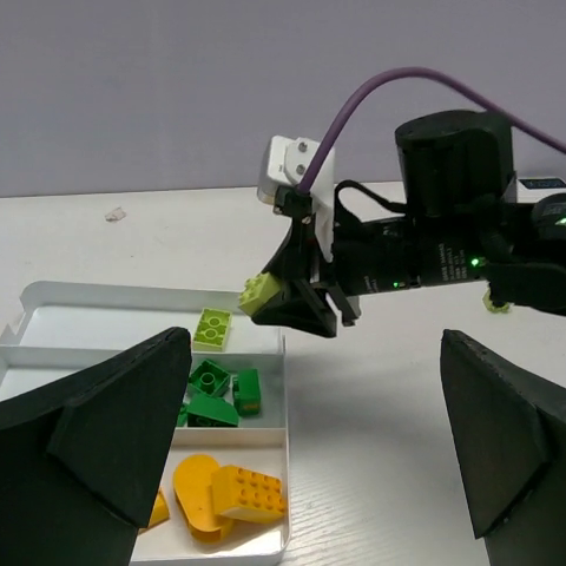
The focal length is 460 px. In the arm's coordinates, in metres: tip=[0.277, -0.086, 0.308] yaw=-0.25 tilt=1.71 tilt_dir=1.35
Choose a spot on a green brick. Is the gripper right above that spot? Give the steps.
Green brick: at (248, 377)
Going straight down, the gripper lands: below the picture
Error right in the picture ~ -0.025 m
Error up in the picture ~ 0.168 m
Picture right, in the arm's axes = (cos(yaw), sin(yaw)) = (cos(-0.25), sin(-0.25)) = (0.969, -0.247)
Picture up, in the arm's axes = (-sin(yaw), cos(yaw)) = (0.247, 0.969)
Move = error right * picture right + error up * picture up = -0.025 * (0.969, -0.247) + 0.168 * (0.247, 0.969) = (0.017, 0.169) m
Target = tip + move = (0.277, -0.086) + (0.017, 0.169) = (0.294, 0.083) m
Distance to move = sqrt(0.017**2 + 0.169**2) = 0.170 m
Lined up (within 0.02 m)? 0.170 >= 0.02, so no
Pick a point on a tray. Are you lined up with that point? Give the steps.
Tray: at (72, 327)
Going straight down, the gripper lands: below the picture
Error right in the picture ~ -0.214 m
Error up in the picture ~ 0.224 m
Picture right, in the arm's axes = (cos(yaw), sin(yaw)) = (cos(-0.25), sin(-0.25)) = (0.969, -0.247)
Picture up, in the arm's axes = (-sin(yaw), cos(yaw)) = (0.247, 0.969)
Move = error right * picture right + error up * picture up = -0.214 * (0.969, -0.247) + 0.224 * (0.247, 0.969) = (-0.152, 0.270) m
Target = tip + move = (0.277, -0.086) + (-0.152, 0.270) = (0.125, 0.184) m
Distance to move = sqrt((-0.152)**2 + 0.270**2) = 0.310 m
Lined up (within 0.02 m)? 0.310 >= 0.02, so no
